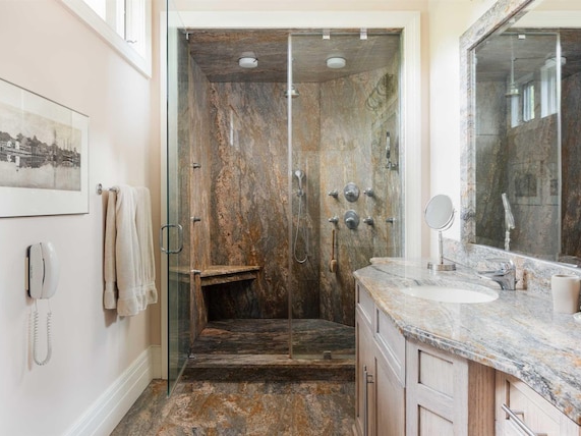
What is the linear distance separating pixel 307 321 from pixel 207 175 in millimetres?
1797

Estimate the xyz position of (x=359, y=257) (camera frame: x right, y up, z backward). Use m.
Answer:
(0.55, -0.31, -3.27)

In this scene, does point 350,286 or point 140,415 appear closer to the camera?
point 140,415

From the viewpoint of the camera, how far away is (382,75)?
10.2 ft

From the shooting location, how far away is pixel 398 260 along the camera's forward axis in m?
2.66

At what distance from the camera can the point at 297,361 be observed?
294cm

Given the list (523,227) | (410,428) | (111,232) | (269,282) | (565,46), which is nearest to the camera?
(410,428)

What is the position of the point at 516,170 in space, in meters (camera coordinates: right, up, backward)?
(1.02, 0.21, -1.85)

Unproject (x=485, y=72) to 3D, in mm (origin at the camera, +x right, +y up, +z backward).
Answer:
(996, 739, -2091)

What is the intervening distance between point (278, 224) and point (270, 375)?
1.80 metres

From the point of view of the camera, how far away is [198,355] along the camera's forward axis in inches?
121

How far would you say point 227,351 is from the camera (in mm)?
3169

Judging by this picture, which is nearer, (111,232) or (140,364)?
(111,232)

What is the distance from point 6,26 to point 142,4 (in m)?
1.50

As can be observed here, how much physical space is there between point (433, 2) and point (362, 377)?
241cm

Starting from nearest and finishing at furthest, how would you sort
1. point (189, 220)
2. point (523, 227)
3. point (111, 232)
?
point (523, 227)
point (111, 232)
point (189, 220)

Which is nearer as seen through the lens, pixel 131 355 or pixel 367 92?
pixel 131 355

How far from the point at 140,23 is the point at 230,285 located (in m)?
2.57

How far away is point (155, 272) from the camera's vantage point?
2773mm

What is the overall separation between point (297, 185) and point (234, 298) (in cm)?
159

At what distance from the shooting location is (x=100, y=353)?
2191 millimetres

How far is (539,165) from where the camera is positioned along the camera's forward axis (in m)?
1.66

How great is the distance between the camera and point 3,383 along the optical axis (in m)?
1.46
